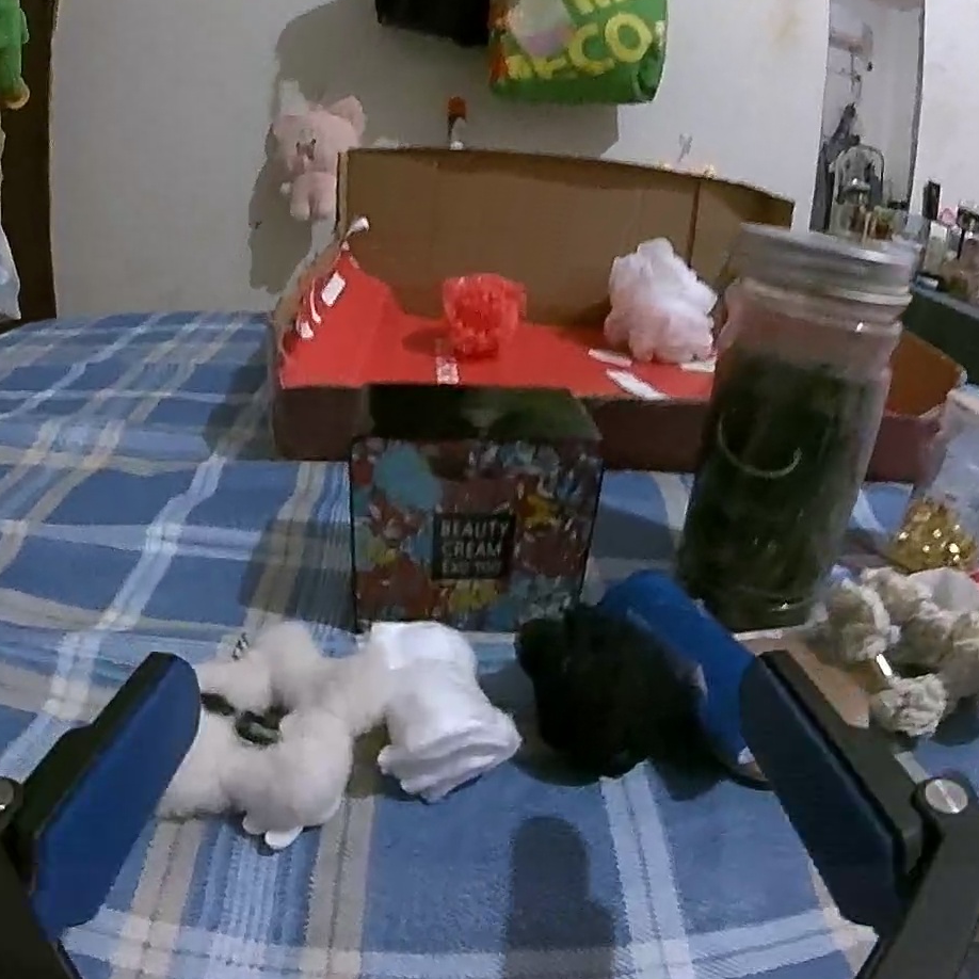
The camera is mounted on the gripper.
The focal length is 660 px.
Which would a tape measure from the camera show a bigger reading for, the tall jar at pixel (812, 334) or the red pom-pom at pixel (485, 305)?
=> the red pom-pom
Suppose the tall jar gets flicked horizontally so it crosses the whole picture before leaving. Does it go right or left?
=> left
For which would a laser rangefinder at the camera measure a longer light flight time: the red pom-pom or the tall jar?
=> the red pom-pom
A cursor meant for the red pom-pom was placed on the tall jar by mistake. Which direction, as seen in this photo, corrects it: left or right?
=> left
